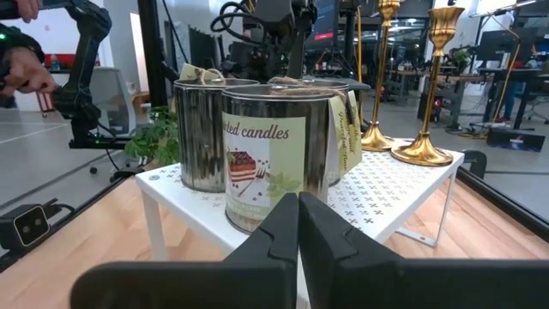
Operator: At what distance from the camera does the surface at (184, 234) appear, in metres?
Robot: 0.412 m
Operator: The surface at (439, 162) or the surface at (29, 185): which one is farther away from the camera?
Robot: The surface at (29, 185)
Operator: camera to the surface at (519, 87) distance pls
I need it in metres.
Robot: 3.581 m
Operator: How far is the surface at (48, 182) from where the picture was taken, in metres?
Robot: 2.359 m
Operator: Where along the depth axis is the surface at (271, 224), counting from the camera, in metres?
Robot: 0.076 m
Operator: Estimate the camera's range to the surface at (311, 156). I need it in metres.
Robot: 0.164 m
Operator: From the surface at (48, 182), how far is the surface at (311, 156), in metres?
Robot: 2.936 m
